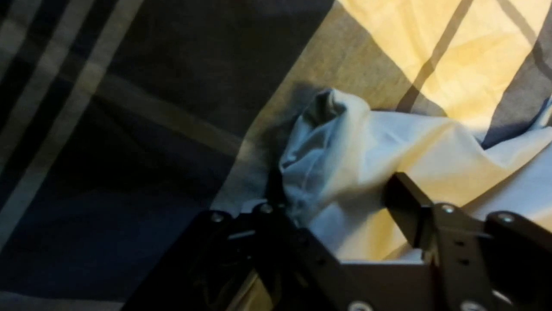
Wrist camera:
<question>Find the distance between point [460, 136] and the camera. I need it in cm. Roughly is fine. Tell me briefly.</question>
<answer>Point [460, 136] sits about 17 cm away.</answer>
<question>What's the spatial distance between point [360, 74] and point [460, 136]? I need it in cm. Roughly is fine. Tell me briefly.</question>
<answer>7 cm or so.</answer>
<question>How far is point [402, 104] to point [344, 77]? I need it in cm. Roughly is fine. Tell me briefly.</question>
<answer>Roughly 5 cm.</answer>
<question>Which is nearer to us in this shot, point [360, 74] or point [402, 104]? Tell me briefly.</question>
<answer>That's point [360, 74].</answer>
